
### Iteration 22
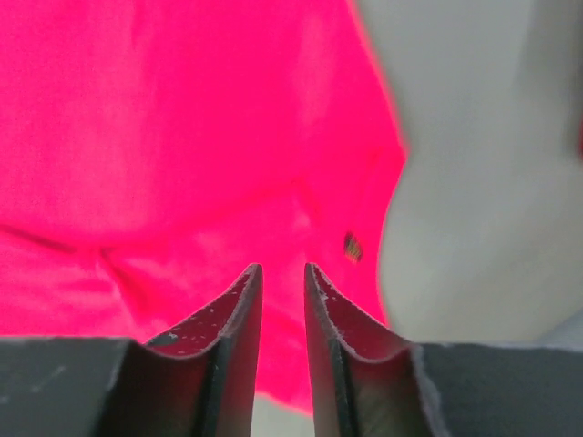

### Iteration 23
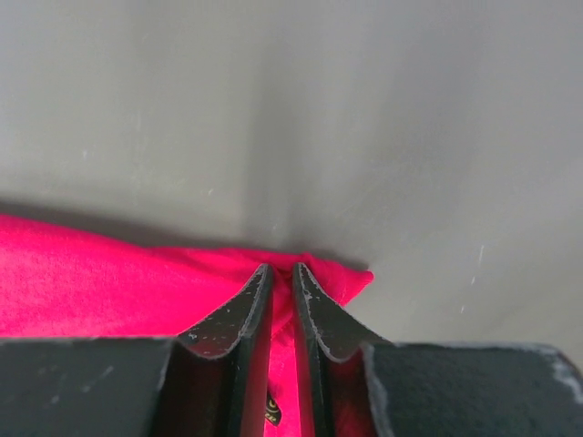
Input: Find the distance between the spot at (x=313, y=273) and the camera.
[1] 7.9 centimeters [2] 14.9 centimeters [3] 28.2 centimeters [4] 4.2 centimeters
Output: 2
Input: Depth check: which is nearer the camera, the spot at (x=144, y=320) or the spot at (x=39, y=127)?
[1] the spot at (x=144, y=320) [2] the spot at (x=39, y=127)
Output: 2
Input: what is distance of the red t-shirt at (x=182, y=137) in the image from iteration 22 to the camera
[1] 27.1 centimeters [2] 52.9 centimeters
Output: 1
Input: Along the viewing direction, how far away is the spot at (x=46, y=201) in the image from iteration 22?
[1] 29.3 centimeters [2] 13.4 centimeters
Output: 1
